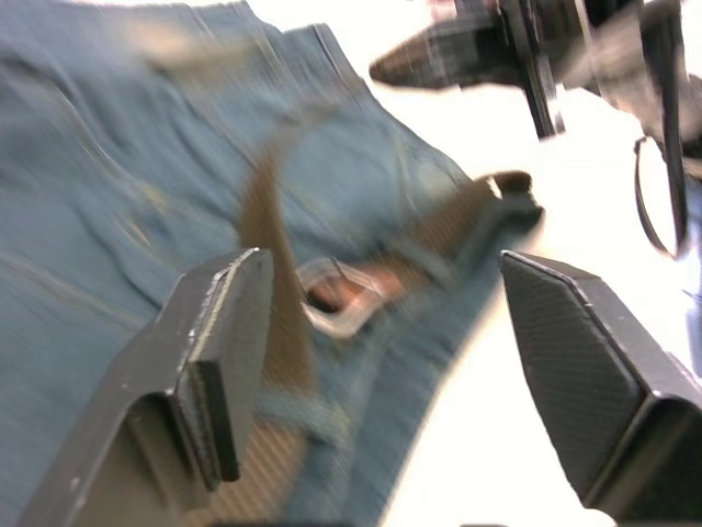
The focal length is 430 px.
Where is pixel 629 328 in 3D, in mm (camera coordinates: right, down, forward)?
(44, 11, 66)

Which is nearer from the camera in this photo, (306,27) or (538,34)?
(538,34)

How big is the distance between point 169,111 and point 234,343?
0.319 m

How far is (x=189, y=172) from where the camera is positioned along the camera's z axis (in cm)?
30.6

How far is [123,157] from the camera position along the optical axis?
0.295m

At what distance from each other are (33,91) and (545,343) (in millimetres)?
349

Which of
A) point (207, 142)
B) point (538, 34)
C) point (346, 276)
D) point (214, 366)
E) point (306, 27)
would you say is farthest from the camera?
point (306, 27)

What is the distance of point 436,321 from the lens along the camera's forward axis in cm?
27.0

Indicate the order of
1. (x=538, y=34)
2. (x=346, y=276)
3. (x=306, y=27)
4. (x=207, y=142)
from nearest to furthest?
(x=538, y=34) < (x=346, y=276) < (x=207, y=142) < (x=306, y=27)

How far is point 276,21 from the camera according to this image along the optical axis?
503mm

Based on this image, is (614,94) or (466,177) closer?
(614,94)

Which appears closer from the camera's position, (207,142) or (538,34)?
(538,34)

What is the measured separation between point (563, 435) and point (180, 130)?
1.081 feet

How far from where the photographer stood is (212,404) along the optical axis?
0.064 m

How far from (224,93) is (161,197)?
0.139 m

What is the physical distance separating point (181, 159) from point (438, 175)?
21.3 cm

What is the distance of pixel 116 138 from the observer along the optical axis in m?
0.300

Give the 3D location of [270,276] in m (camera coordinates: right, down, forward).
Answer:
(-0.018, 0.004, 0.101)

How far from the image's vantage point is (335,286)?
0.845 feet

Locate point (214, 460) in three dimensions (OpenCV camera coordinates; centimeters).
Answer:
(-2.1, 3.2, 6.8)

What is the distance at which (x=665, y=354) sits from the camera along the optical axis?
6.2 centimetres

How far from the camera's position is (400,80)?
0.696ft

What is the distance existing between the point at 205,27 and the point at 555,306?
483 millimetres
